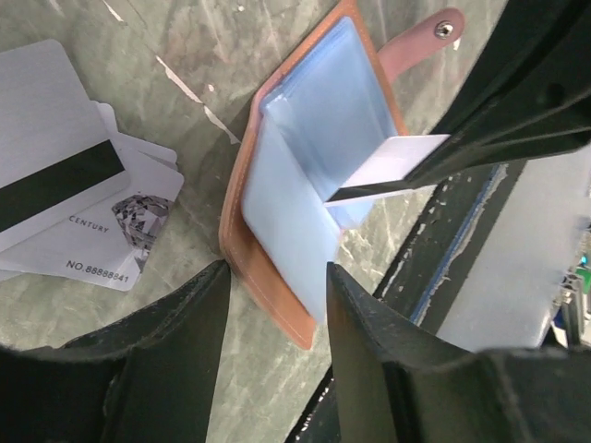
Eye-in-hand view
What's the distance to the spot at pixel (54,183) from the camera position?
13.6 centimeters.
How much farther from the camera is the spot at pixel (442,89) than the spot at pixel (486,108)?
Estimated 13.3 centimeters.
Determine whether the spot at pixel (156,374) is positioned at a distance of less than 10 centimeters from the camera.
Yep.
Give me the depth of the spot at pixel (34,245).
It's about 13.8 centimeters away.
